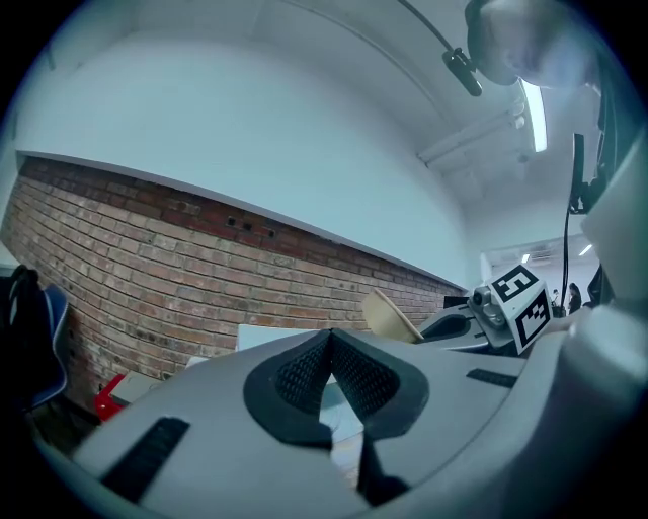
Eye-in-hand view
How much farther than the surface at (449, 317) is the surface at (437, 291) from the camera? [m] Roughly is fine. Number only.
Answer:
1.45
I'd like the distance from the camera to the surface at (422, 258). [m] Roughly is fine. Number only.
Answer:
1.21
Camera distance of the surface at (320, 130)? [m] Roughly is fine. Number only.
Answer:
0.78
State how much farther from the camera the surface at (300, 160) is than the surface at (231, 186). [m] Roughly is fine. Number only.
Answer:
0.17
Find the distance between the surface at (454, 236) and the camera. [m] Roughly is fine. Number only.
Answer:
1.84
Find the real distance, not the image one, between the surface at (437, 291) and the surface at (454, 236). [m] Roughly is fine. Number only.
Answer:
0.89
